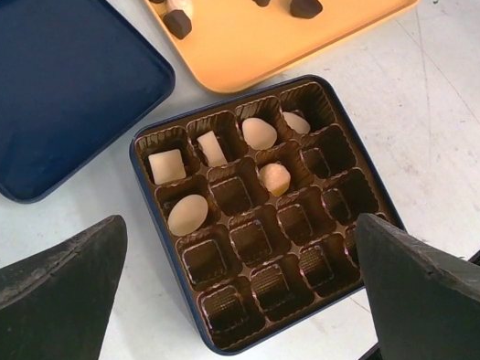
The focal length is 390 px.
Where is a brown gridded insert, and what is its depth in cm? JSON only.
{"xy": [268, 260], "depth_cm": 31.6}
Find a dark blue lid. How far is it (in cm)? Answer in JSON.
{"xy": [31, 75], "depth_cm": 35.8}
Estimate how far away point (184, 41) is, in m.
0.396
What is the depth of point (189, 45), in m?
0.396
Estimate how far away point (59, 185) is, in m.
0.331
